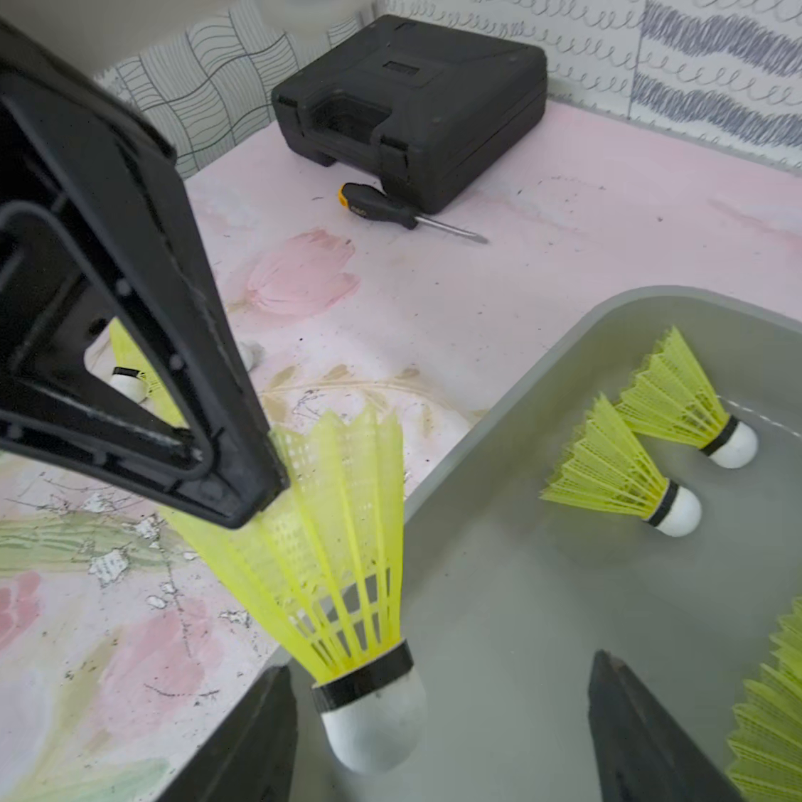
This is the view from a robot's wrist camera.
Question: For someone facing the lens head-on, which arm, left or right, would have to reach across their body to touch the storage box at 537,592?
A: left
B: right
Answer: B: right

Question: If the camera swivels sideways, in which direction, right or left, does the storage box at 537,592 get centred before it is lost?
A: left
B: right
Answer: B: right

